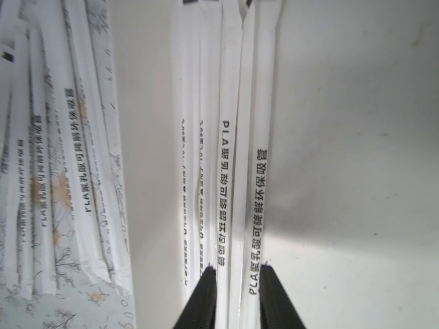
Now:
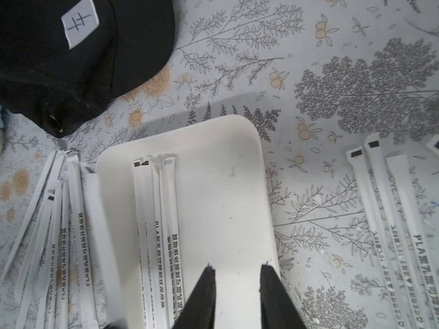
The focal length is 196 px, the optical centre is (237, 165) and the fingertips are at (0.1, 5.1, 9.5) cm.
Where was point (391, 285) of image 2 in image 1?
out of view
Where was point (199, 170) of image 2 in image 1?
[336, 23]
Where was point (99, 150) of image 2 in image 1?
out of view
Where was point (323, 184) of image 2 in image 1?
out of view
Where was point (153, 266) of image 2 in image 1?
[209, 199]
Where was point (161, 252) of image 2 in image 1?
[229, 179]
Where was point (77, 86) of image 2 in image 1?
out of view
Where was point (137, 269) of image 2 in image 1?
[176, 199]
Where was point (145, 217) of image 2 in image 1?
[202, 111]
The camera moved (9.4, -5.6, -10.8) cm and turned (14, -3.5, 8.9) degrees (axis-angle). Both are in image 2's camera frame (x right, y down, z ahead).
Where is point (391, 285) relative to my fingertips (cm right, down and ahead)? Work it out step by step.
Match in image 1: out of view, so can't triangulate
Depth ≈ 16.8 cm
Right of the camera ≈ 13.3 cm
Down from the camera ≈ 9.6 cm
From the fingertips = (right, down, depth) − fingertips = (13.3, 9.6, 16.8) − (0.1, 5.1, 9.5) = (13.2, 4.5, 7.3) cm
Would the fingertips close on that exact spot? no
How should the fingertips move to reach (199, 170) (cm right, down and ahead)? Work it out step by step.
Match in image 1: (336, 23)
Lens distortion: small
With the camera's turn undone = (336, 23) rotated by (-14, 3.5, -8.9) degrees = (319, 71)
Parallax in x = 319 − 199 = 120 px
Pixels from centre = 319 − 237 = 82 px
Depth = (focal length × move right − pixels from centre × move ahead) / parallax = (196 × 9.4 − 82 × (-10.8)) / 120 = (1842.4 − (-885.6)) / 120 = 2728 / 120 = 22.7 cm
Right of the camera = (x − centre x) × depth / focal length = (199 − 237) × 22.7 / 196 = -4.4 cm
Down from the camera = (y − centre y) × depth / focal length = (170 − 165) × 22.7 / 196 = 0.6 cm
From the fingertips = (right, down, depth) − fingertips = (-4.4, 0.6, 22.7) − (0.1, 5.1, 9.5) = (-4.5, -4.5, 13.2) cm
Would the fingertips close on that exact spot? no
